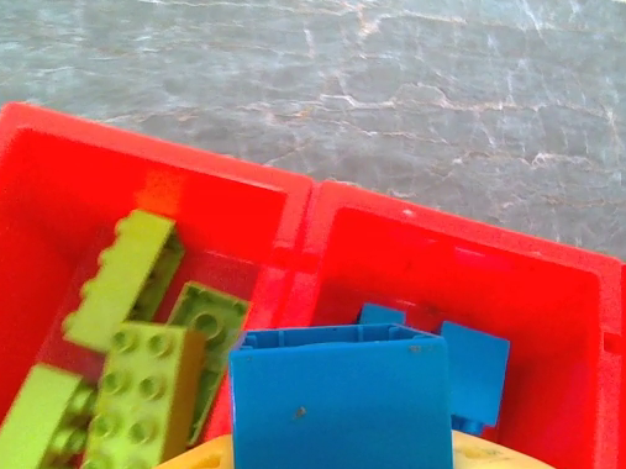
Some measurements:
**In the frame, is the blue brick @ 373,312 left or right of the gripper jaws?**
right

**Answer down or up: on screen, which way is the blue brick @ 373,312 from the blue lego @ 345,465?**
up

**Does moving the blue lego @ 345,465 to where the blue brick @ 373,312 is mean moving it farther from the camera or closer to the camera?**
farther

